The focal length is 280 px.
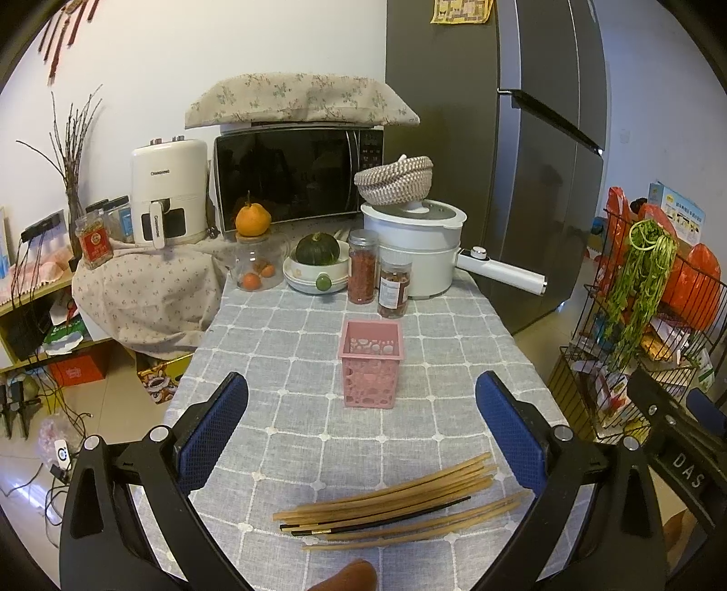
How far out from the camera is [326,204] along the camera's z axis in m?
0.720

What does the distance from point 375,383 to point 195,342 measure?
60.1cm

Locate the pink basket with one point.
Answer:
(371, 366)

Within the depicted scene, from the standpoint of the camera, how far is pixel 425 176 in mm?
539

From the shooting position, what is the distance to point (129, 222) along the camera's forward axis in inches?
22.77

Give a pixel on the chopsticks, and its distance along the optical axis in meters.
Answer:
(390, 505), 0.239 meters

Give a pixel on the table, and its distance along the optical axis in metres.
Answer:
[291, 364], 0.436 metres

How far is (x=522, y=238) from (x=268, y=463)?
78.7 cm

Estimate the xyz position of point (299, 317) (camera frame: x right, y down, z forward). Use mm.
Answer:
(-126, 40, 544)

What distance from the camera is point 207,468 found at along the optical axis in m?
0.068

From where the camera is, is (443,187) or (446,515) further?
(443,187)

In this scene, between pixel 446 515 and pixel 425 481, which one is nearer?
pixel 446 515

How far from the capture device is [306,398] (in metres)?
0.380

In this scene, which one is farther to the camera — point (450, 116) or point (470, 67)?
point (450, 116)

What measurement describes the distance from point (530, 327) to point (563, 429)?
118.6cm

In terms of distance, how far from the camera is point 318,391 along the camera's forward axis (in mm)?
393

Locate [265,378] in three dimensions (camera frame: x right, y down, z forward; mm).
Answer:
(-153, 127, 405)

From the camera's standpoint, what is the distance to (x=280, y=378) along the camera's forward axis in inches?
16.06

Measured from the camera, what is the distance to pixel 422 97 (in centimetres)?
73.9

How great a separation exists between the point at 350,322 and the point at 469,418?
0.217 metres
